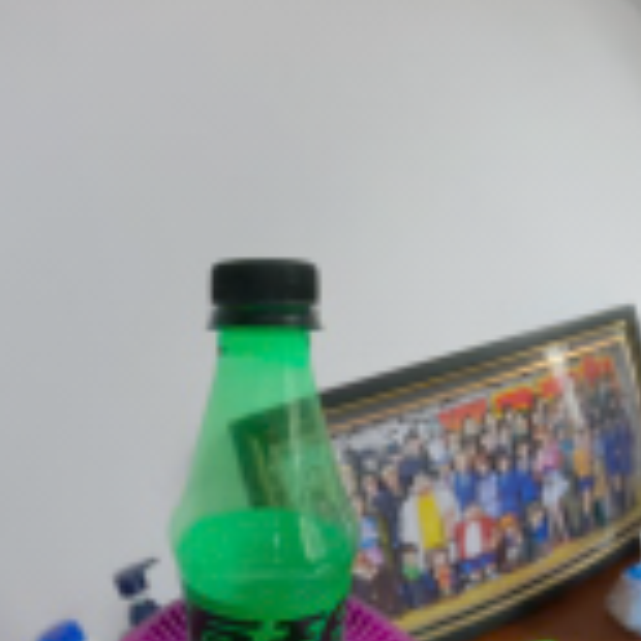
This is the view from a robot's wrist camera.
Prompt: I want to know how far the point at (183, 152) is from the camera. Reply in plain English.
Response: The camera is 22.7 inches from the point at (183, 152).

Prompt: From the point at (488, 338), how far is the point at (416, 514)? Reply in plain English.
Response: My estimate is 10.1 inches.

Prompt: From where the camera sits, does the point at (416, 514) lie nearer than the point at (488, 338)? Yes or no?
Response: yes

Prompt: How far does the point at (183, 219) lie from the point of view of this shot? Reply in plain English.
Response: 22.2 inches or so.

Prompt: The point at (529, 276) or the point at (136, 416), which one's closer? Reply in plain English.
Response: The closer one is the point at (136, 416).

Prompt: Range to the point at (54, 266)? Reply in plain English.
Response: About 21.1 inches.

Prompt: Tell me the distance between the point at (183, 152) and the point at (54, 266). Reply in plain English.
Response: About 9.2 inches apart.

